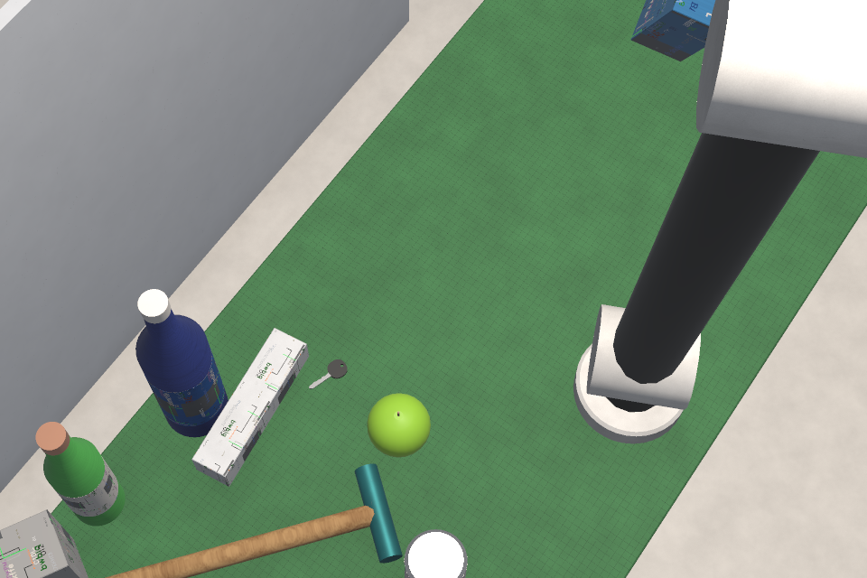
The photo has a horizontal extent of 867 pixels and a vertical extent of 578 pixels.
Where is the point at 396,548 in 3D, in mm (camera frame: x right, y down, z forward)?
(-41, 290, 1538)

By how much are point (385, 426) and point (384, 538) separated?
12.5 centimetres

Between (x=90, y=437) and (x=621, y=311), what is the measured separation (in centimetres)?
107.4

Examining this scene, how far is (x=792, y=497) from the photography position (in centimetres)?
222.0

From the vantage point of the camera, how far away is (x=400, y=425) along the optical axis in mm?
1553

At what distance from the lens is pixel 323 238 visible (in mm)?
1725

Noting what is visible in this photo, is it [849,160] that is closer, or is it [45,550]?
[45,550]

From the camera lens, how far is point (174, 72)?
76.23 inches

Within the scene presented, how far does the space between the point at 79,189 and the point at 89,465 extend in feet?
1.864

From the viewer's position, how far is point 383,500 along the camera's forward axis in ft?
5.121

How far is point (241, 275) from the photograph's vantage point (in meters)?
2.373

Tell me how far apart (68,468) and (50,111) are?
517 millimetres

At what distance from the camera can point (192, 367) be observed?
1445 mm

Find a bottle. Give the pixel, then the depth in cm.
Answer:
[79,475], 143.1 cm

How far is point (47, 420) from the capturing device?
2.207 meters

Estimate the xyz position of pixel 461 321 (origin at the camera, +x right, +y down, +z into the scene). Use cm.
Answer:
(3.5, 4.0, 168.0)

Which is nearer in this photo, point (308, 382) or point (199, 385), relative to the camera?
point (199, 385)

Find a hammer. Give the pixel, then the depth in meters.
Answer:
(293, 536), 1.540 meters

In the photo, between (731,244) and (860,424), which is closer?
(731,244)
